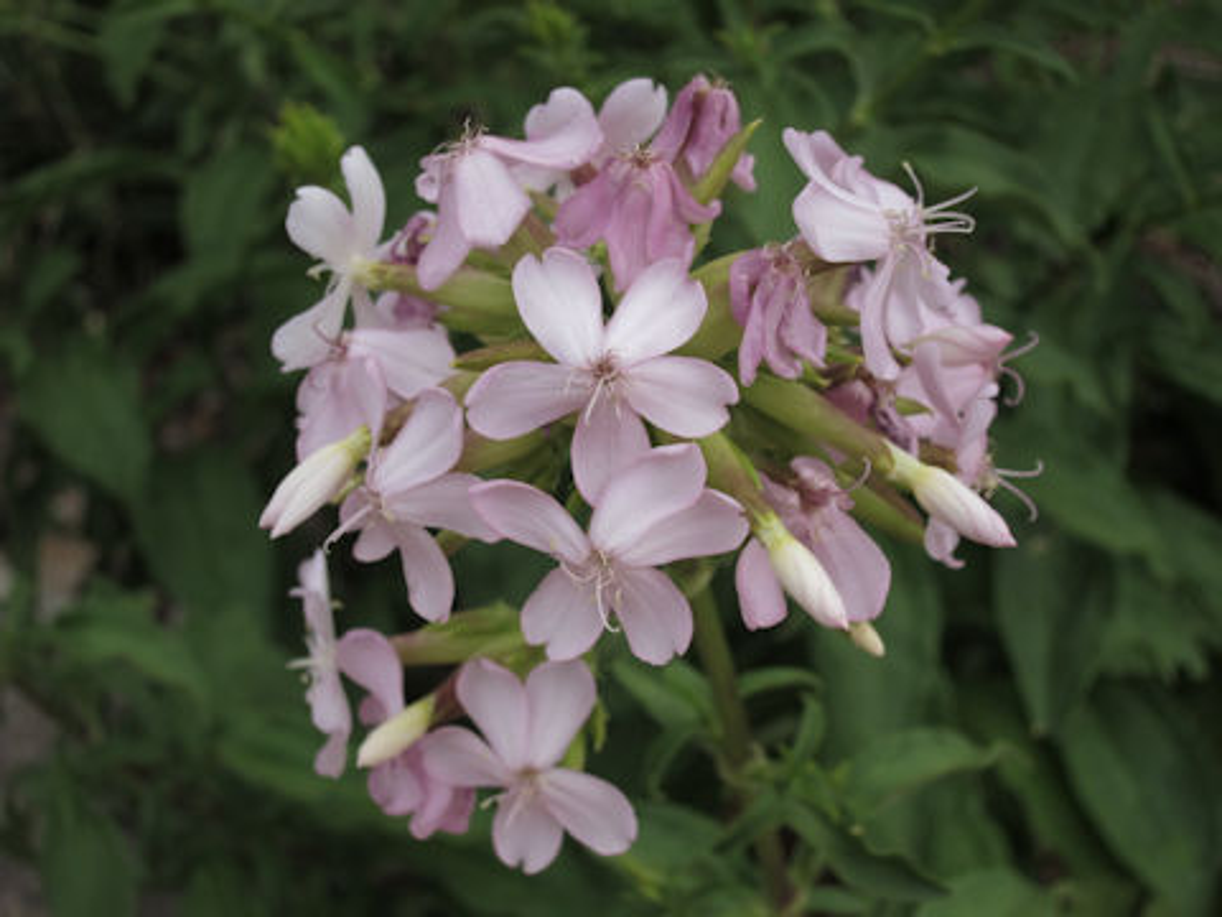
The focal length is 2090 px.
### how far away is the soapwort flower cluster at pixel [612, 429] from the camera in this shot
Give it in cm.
18.3 centimeters

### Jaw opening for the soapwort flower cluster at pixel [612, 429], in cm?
7.3 centimeters

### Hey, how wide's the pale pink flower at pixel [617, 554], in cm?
2.1 centimeters

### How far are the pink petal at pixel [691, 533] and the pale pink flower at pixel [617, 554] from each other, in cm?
0.7 centimeters

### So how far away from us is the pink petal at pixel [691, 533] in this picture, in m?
0.182 meters

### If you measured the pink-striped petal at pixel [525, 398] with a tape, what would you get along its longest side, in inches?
0.4 inches

